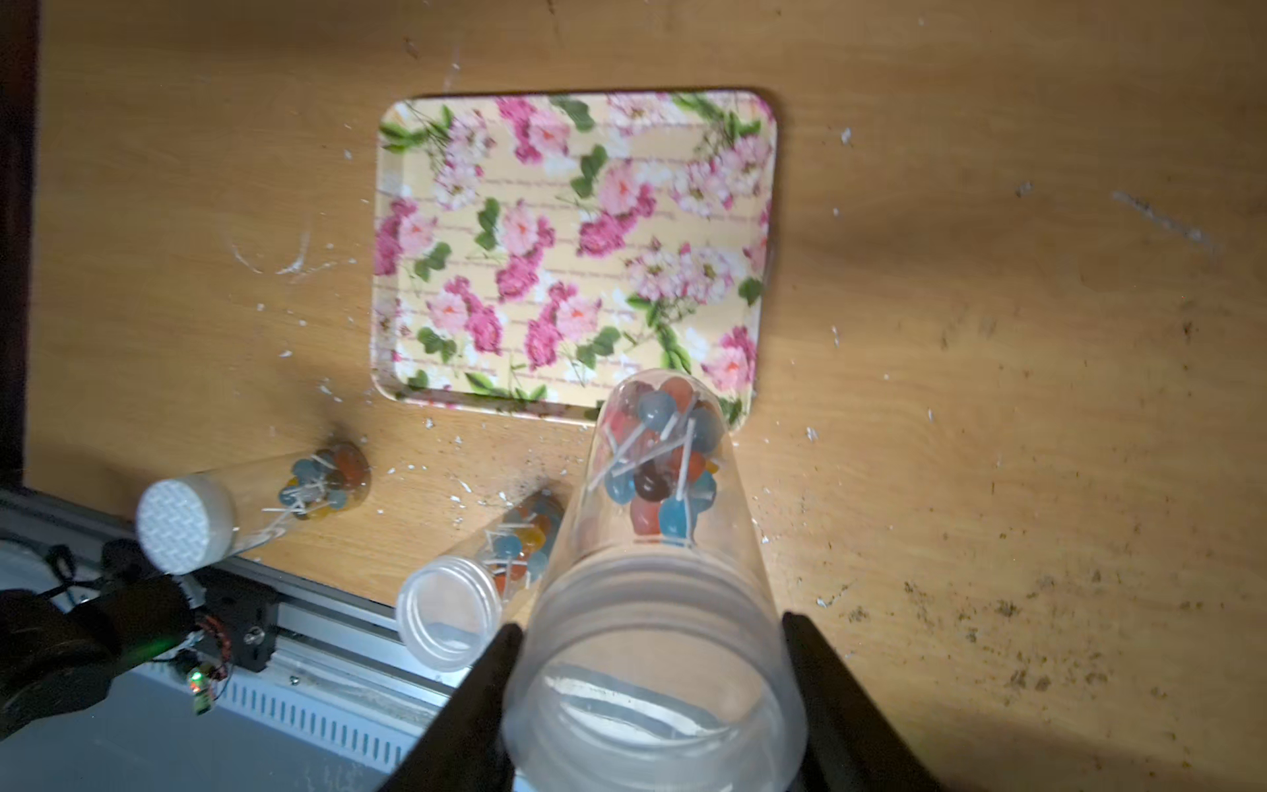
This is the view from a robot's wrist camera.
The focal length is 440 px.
**Question:** To centre the lid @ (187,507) by extending the frame, which side should I extend, left or right?
Options: left | right
**Answer:** left

**Question:** Would rotating the camera to the right push the lid further from the centre of view?
Options: yes | no
**Answer:** yes

